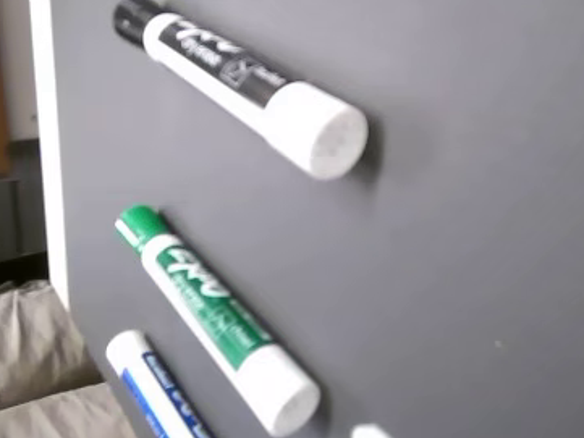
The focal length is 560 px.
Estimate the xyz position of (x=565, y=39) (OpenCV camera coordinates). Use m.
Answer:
(0.042, -0.028, 0.084)

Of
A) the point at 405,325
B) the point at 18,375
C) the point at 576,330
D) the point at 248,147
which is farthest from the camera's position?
the point at 18,375

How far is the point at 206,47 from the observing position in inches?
6.07

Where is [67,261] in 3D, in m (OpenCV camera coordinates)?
(-0.161, 0.029, 0.414)

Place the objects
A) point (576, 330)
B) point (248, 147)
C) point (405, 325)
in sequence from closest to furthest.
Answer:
point (576, 330), point (405, 325), point (248, 147)

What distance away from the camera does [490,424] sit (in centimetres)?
11.9

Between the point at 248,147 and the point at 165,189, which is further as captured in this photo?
the point at 165,189

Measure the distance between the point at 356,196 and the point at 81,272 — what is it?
0.29m

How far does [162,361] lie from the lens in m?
0.28

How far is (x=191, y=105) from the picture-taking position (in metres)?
0.19

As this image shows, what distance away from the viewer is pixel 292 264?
0.544 feet

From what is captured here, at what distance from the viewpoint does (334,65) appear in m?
0.13

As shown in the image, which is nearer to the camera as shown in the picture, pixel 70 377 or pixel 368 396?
pixel 368 396

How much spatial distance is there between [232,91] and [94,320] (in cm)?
28.3

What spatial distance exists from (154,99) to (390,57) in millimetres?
129

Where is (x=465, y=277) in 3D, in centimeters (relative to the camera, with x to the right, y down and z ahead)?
(3.5, 1.2, 11.4)

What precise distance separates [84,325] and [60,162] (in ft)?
0.39

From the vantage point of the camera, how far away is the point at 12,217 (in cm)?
291.0

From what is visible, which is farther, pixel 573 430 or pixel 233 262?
pixel 233 262

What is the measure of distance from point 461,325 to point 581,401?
2.6 cm

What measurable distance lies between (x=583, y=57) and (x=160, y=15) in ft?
0.45

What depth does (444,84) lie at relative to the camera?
0.10 m

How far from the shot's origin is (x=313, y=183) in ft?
0.49
